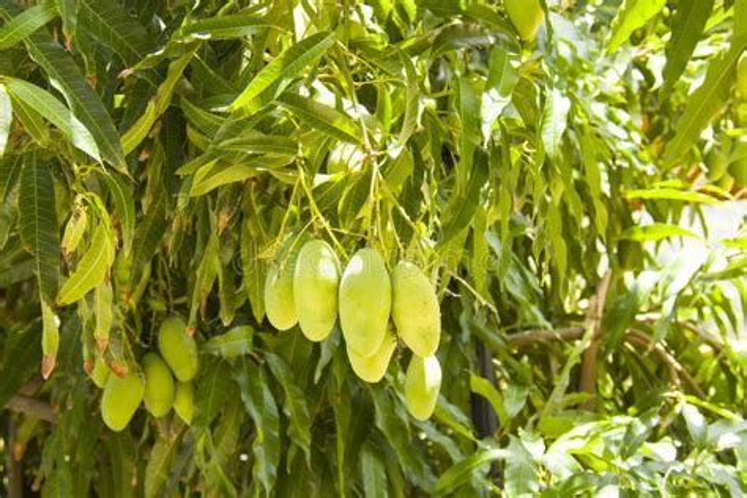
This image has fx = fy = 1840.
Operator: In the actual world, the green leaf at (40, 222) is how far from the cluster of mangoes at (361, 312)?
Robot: about 0.42 metres
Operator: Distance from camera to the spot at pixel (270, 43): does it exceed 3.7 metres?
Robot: no
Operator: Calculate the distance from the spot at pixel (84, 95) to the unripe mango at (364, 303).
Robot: about 0.40 metres
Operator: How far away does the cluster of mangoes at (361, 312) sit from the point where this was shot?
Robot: about 1.90 metres
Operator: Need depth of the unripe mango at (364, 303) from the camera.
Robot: about 1.90 metres
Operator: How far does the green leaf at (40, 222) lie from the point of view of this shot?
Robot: about 2.09 metres
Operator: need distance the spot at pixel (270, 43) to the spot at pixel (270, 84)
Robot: about 0.28 metres
